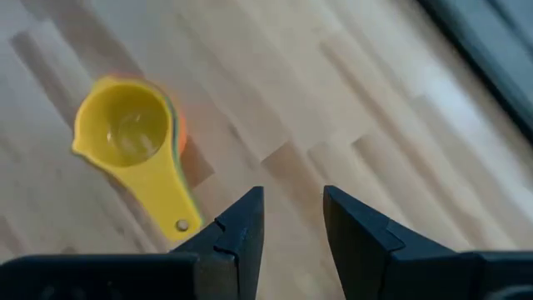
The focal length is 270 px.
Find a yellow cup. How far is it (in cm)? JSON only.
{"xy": [127, 130], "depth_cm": 24.4}
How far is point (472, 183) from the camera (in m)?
0.311
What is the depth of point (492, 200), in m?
0.312
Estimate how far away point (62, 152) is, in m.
0.262
